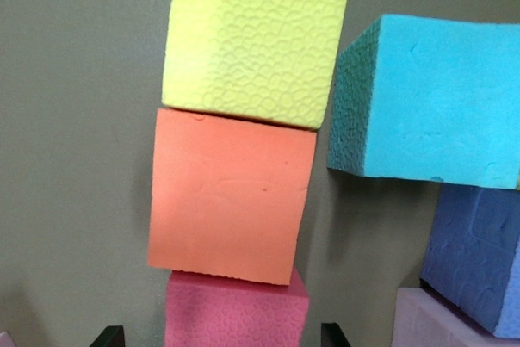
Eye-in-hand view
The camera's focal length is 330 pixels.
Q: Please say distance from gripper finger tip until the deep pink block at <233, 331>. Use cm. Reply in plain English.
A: Straight-line range from the fingertips to the deep pink block at <233, 331>: 3.9 cm.
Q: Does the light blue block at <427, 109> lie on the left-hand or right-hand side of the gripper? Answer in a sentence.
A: Relative to the gripper, the light blue block at <427, 109> is on the right.
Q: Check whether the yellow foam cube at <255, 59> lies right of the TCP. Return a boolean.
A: true
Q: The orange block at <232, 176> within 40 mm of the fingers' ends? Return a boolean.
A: false
